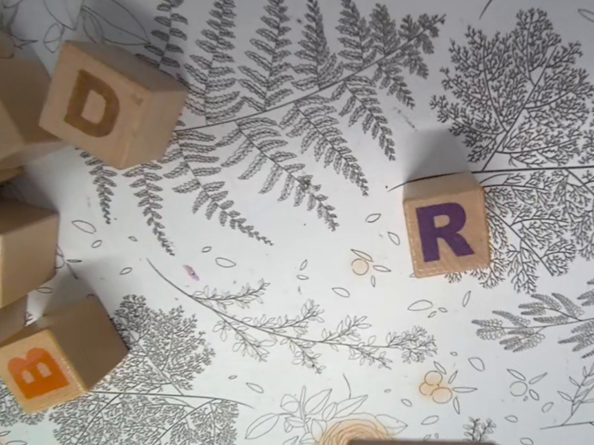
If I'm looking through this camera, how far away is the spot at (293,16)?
18.2cm
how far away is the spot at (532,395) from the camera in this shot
19.8cm
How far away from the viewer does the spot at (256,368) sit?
22.6cm
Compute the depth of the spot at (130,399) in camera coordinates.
24.5cm
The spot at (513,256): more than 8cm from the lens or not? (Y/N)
Y
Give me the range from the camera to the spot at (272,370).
22.5cm
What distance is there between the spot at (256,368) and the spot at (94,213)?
9.3cm
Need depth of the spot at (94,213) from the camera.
22.3cm
